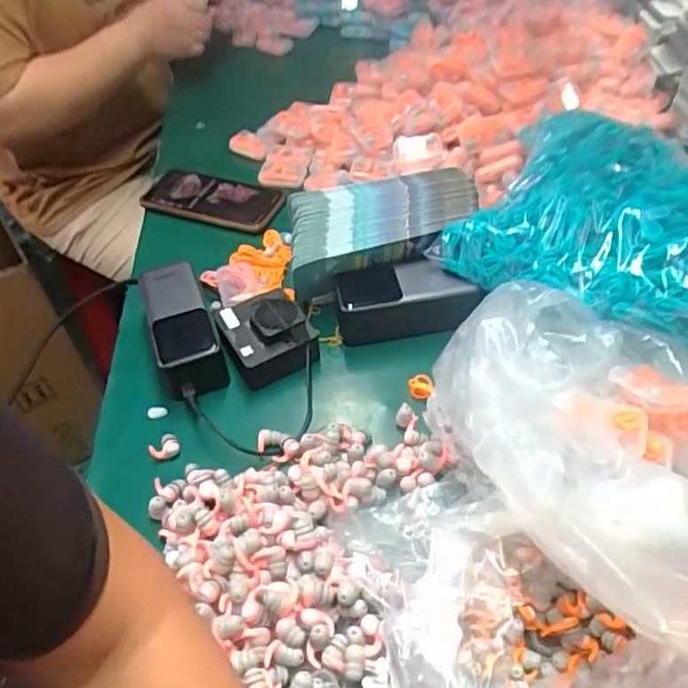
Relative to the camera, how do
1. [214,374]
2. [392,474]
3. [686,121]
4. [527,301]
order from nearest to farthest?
[527,301]
[392,474]
[214,374]
[686,121]

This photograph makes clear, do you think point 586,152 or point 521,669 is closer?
point 521,669

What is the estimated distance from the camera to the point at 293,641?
380mm

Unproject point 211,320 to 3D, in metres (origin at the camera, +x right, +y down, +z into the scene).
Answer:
(-0.119, -0.021, 0.560)

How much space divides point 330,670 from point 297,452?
0.17m

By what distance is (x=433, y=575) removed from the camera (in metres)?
0.38

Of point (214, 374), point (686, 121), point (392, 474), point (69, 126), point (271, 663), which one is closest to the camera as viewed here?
point (271, 663)

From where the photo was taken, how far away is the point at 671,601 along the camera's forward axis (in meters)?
0.29

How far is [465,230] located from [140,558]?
0.37m

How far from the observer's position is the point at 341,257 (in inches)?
22.23

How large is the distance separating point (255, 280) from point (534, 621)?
0.38 metres

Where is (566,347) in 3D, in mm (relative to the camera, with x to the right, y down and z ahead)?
(164, 3, 463)

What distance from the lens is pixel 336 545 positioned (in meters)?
0.42

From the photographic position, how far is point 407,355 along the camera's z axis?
569 mm

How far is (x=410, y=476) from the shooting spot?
1.571 ft

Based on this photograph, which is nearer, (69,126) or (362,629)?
(362,629)

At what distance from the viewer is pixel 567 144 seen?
0.56 metres

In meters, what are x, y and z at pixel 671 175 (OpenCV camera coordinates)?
(0.284, -0.146, 0.542)

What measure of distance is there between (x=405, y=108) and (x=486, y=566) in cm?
48.7

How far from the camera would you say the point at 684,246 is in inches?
18.74

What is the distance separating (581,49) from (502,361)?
0.51 m

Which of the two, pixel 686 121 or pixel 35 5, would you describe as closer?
pixel 686 121

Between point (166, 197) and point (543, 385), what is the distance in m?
0.52
